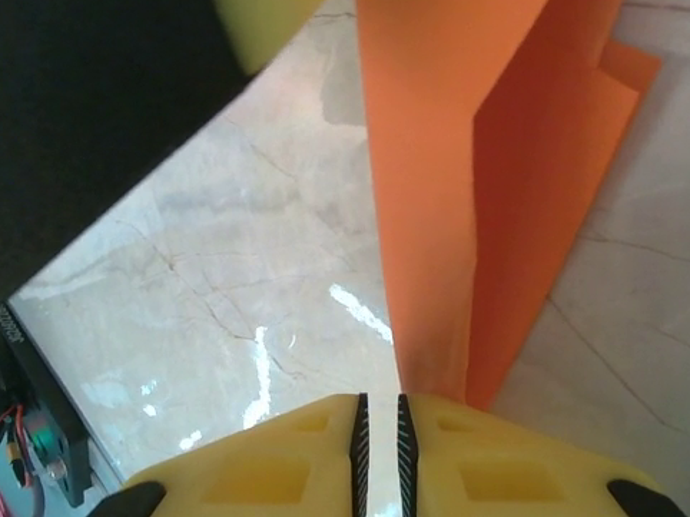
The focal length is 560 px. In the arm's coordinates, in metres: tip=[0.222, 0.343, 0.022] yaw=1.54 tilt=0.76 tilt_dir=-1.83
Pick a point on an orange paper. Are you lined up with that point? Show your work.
Orange paper: at (503, 93)
Going straight down, the gripper lands at: (416, 398)
Offset right in the image ≈ 0.014 m
Offset up in the image ≈ 0.053 m
Image right, in the arm's axes = (cos(yaw), sin(yaw)) = (cos(1.54), sin(1.54)) = (0.031, 1.000)
Image up, in the arm's axes = (-sin(yaw), cos(yaw)) = (-1.000, 0.031)
Move = offset right * image right + offset up * image up = 0.014 * (0.031, 1.000) + 0.053 * (-1.000, 0.031) = (-0.053, 0.016) m
Goal = tip + move = (0.222, 0.343) + (-0.053, 0.016) = (0.169, 0.359) m
Distance to move = sqrt((-0.053)^2 + 0.016^2) = 0.055 m
Lined up (within 0.02 m)? 0.055 >= 0.02, so no
